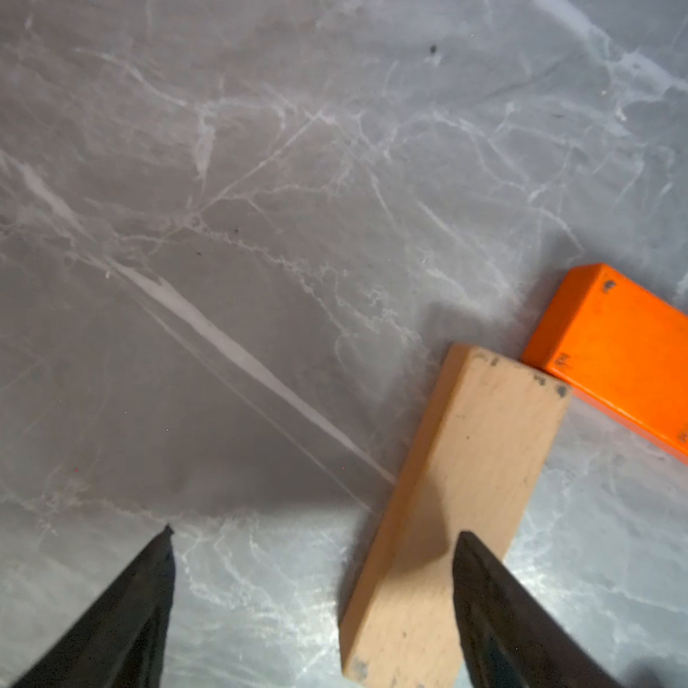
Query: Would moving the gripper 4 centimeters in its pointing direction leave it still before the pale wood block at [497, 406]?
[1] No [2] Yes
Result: 1
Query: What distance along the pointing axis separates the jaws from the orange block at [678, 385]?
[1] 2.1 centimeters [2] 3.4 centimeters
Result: 1
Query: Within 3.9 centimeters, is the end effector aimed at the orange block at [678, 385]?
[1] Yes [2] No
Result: 2
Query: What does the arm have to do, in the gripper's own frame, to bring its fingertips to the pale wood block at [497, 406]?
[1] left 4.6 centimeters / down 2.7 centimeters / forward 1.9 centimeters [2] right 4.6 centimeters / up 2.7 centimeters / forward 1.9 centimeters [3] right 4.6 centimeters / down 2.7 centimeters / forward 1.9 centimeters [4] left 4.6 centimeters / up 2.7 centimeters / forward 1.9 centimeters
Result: 2
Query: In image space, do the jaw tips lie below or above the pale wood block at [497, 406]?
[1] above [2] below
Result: 2
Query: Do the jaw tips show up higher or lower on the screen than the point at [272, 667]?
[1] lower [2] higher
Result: 2
